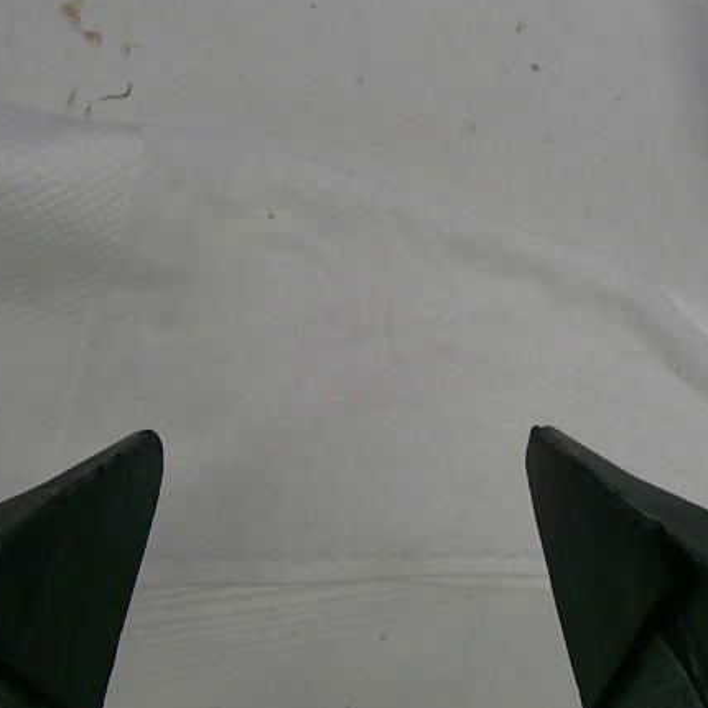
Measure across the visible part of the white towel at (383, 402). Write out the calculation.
Real size ≈ 20.2 cm
Edges: (352, 576), (420, 199)
Size in pixels = √((420 − 352)² + (576 − 199)²) = 383 px
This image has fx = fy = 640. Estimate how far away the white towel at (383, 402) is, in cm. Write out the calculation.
Depth = focal length × real size / size in pixels = 640 × 20.2 / 383 = 33.8 cm
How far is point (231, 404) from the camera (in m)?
0.300
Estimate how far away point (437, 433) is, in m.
0.347
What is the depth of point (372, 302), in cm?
33.8
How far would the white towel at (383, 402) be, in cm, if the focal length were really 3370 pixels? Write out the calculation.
Depth = focal length × real size / size in pixels = 3370 × 20.2 / 383 = 177.7 cm
